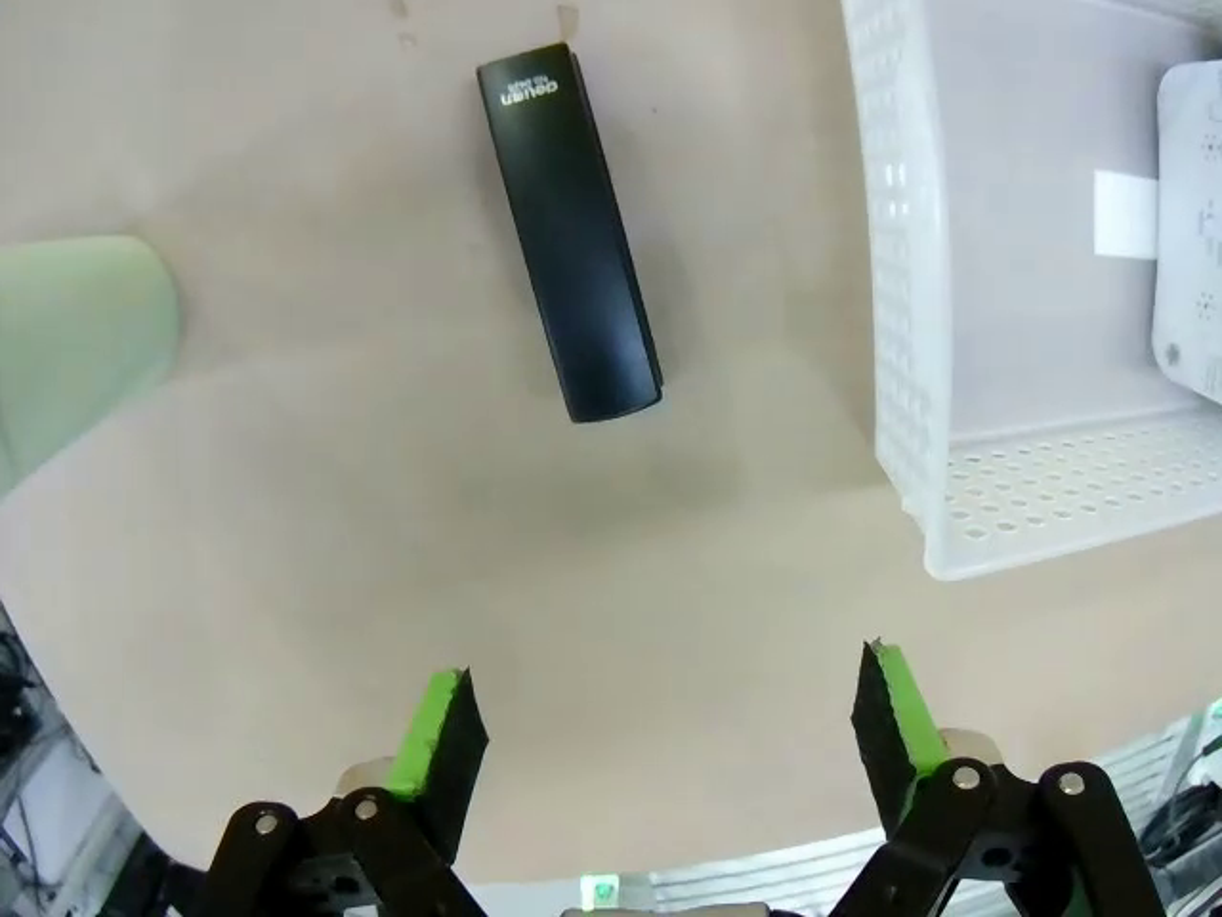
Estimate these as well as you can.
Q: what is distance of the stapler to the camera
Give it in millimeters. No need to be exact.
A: Around 184 millimetres.
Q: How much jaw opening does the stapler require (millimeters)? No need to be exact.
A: Around 29 millimetres.
